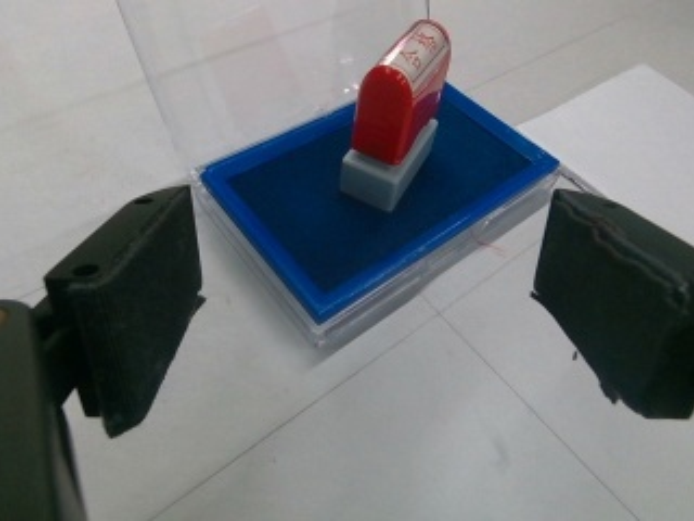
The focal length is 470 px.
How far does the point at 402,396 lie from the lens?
15.5 centimetres

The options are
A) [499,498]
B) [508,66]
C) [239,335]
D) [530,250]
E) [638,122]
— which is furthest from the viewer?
[508,66]

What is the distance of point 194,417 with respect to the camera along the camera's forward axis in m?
0.146

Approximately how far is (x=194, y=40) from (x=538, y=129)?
0.198 meters

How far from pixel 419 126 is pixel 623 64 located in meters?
0.196

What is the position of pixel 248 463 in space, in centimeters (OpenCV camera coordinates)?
(-3.0, 6.1, 14.0)

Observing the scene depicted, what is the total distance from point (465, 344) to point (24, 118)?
0.736 ft

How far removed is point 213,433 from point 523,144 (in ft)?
0.569

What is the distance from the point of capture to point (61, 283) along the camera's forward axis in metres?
0.069

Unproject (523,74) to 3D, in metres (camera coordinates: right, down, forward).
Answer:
(0.102, -0.107, 0.271)

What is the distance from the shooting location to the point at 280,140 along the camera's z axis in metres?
0.201

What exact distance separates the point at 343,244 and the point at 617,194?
13.3 centimetres

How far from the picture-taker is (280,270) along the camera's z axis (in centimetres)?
16.4

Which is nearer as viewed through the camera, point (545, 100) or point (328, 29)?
point (545, 100)

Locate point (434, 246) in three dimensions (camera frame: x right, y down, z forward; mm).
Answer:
(33, -5, 176)

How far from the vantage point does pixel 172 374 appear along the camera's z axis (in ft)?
0.504

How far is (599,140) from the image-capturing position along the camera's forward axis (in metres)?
0.237

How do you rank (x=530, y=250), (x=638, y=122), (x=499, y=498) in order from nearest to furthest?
1. (x=499, y=498)
2. (x=530, y=250)
3. (x=638, y=122)

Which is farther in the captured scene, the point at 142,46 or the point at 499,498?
the point at 142,46

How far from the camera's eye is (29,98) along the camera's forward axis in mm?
227

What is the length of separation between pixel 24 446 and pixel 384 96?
13.4 cm

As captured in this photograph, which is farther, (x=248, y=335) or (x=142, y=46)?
(x=142, y=46)

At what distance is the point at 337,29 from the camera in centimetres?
28.5
